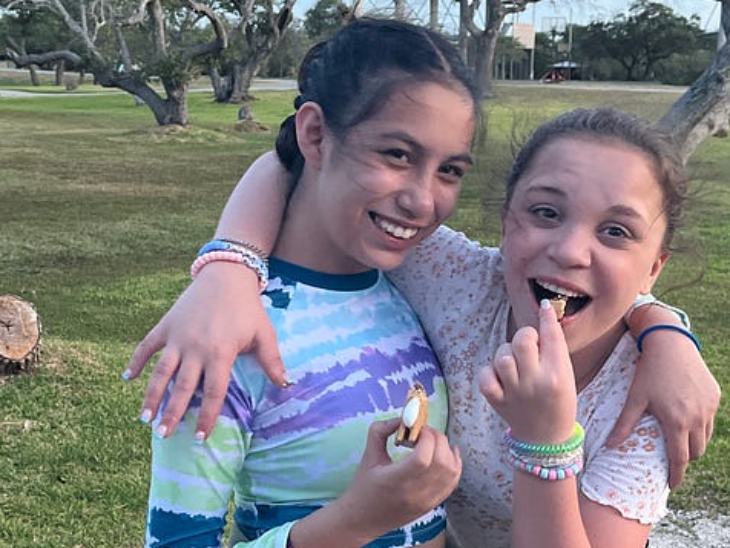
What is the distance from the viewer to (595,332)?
1579 millimetres

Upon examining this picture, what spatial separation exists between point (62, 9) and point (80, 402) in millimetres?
26944

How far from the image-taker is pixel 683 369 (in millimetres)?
1543

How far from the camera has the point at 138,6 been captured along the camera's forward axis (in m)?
30.4

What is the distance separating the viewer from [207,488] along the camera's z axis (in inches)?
53.8

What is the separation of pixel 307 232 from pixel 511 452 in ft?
1.43

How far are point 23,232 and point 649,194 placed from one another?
38.7ft

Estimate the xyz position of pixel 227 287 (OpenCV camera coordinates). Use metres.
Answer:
(-0.17, 0.02, 1.48)

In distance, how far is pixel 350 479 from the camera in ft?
4.72

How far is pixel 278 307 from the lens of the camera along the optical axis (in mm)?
1504

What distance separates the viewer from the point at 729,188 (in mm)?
1983

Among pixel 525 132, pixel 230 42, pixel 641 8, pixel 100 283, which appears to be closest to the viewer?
pixel 525 132

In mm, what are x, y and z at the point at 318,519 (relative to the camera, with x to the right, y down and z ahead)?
(-53, 276, 1302)

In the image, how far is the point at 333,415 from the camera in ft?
4.69

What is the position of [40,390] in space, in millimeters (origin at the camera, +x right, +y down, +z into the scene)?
(-1720, 624, 6284)

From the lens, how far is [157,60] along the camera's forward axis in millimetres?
27748

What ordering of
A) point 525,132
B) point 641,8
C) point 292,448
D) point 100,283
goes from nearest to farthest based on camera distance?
point 292,448 < point 525,132 < point 100,283 < point 641,8

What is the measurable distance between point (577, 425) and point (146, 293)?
8.43m

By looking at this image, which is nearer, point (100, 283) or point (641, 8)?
point (100, 283)

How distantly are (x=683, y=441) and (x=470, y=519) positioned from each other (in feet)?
1.12

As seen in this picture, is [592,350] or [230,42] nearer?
[592,350]

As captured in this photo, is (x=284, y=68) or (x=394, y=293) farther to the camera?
(x=284, y=68)

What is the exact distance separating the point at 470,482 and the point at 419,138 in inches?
19.3
